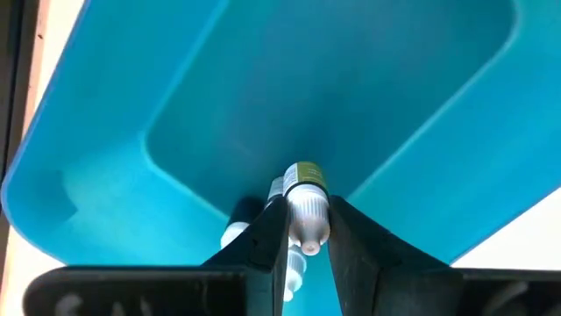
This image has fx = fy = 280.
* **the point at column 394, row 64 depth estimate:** 13.1 centimetres.
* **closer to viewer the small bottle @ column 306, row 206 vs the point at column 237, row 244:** The point at column 237, row 244.
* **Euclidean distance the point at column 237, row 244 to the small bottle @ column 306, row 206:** 3.4 centimetres.
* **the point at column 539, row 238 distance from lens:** 15.9 centimetres.
